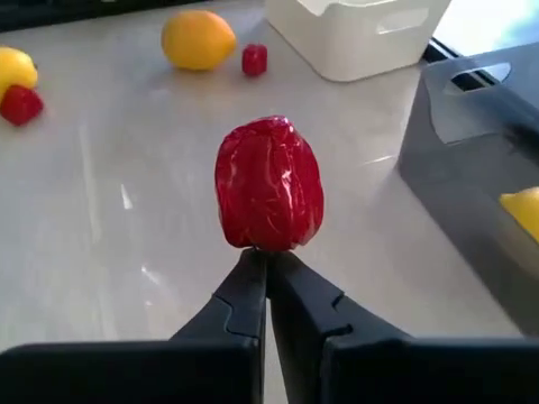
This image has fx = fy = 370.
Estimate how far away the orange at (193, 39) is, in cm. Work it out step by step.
Actual size ≈ 7.5 cm
Endpoints: (162, 39), (236, 39)
Apparent size = 236 − 162 = 74 px
Distance = focal length × actual size ÷ apparent size = 370 × 7.5 ÷ 74 = 37.5 cm
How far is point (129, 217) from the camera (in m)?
0.27
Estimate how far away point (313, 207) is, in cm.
10.6
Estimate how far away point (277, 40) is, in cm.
43.5
